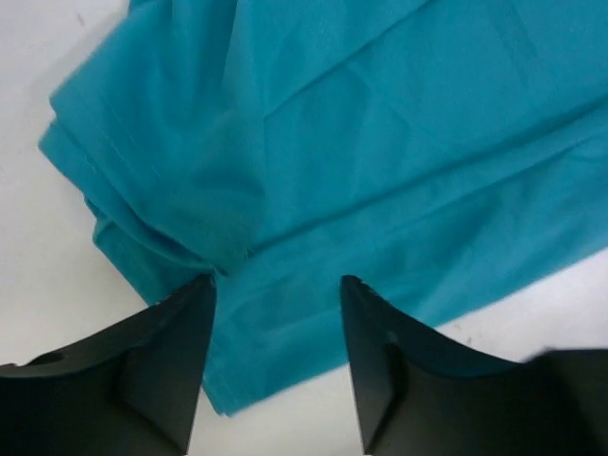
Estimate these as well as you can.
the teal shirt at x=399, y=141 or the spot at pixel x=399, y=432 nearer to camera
the spot at pixel x=399, y=432
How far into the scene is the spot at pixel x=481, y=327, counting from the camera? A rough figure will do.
25 cm
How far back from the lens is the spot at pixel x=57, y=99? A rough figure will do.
15 cm
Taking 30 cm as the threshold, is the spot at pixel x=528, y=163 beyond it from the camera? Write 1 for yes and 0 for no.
0
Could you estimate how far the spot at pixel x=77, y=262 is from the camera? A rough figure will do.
21 cm
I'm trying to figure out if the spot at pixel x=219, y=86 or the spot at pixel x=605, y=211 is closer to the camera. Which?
the spot at pixel x=219, y=86
